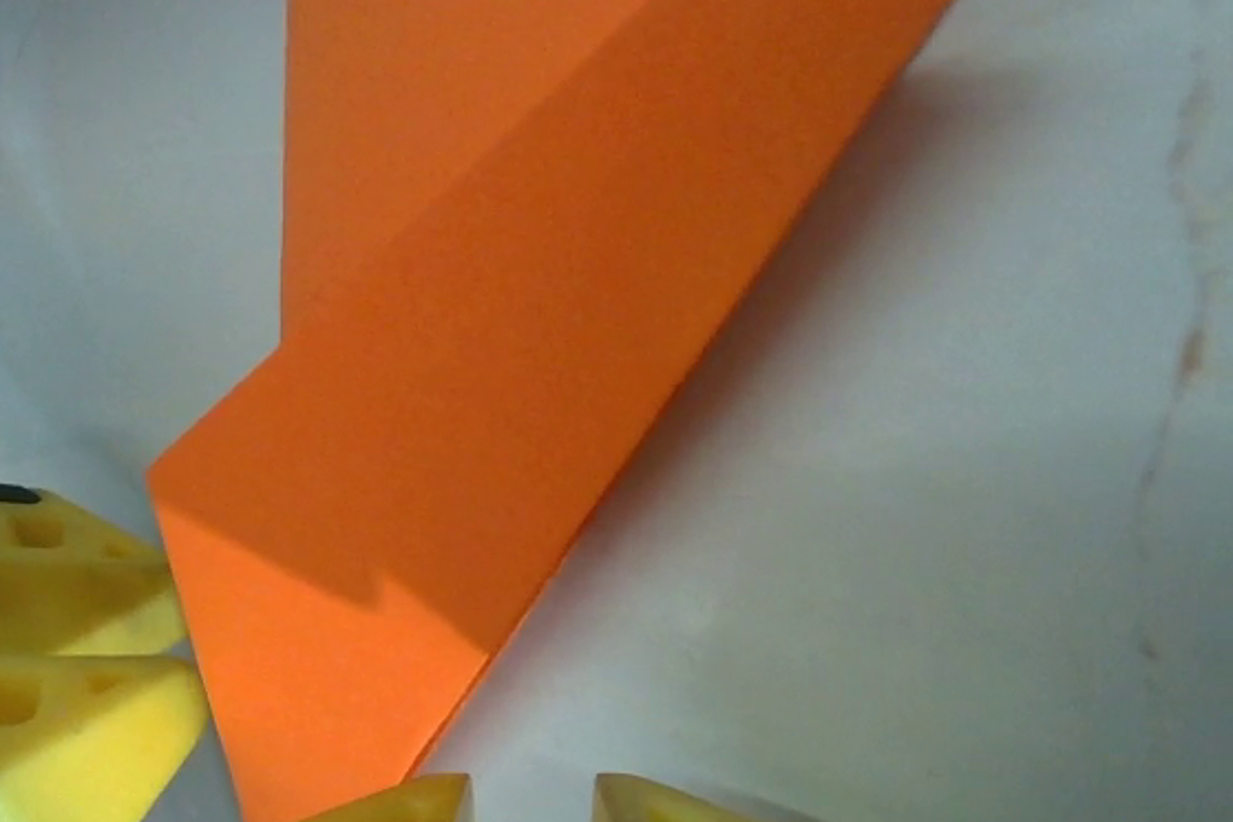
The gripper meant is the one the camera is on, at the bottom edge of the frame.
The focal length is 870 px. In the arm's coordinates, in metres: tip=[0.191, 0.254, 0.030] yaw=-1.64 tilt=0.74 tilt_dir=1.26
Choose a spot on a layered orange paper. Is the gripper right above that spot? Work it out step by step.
Layered orange paper: at (549, 173)
Spot straight below the gripper: (639, 741)
Offset right in the picture: about -0.003 m
Offset up in the picture: about 0.066 m
Picture right, in the arm's axes = (cos(yaw), sin(yaw)) = (cos(-1.64), sin(-1.64)) = (-0.069, -0.998)
Picture up, in the arm's axes = (-sin(yaw), cos(yaw)) = (0.998, -0.069)
Move = offset right * picture right + offset up * picture up = -0.003 * (-0.069, -0.998) + 0.066 * (0.998, -0.069) = (0.066, -0.002) m
Target = tip + move = (0.191, 0.254) + (0.066, -0.002) = (0.257, 0.252) m
Distance to move = sqrt(0.066^2 + (-0.002)^2) = 0.066 m
Lined up (within 0.02 m)? 0.066 >= 0.02, so no
